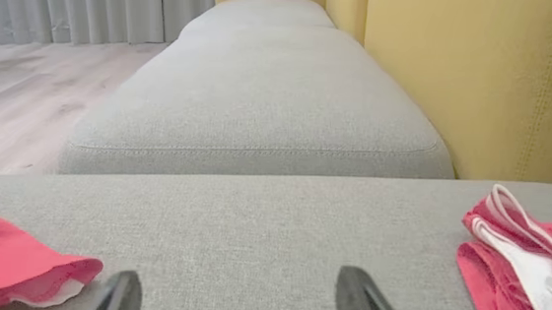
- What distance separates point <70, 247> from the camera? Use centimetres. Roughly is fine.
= 30
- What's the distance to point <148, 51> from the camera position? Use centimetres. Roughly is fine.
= 343
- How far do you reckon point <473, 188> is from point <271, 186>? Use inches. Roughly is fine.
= 7
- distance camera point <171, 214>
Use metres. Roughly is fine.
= 0.36
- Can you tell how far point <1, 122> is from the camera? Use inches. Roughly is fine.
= 74
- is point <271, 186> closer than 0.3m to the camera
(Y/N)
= N
